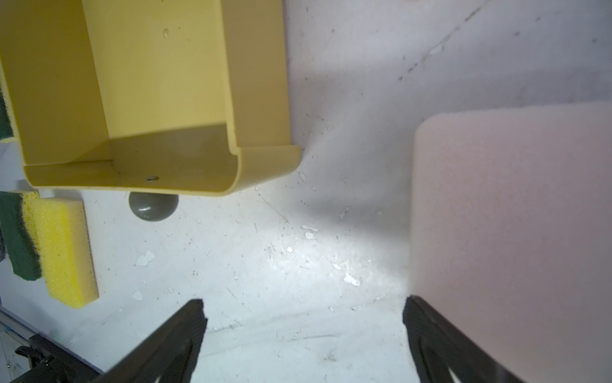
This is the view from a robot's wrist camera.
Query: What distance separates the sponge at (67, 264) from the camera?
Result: 24.3 cm
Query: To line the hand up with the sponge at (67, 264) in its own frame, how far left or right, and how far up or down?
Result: left 26.9 cm, then down 9.4 cm
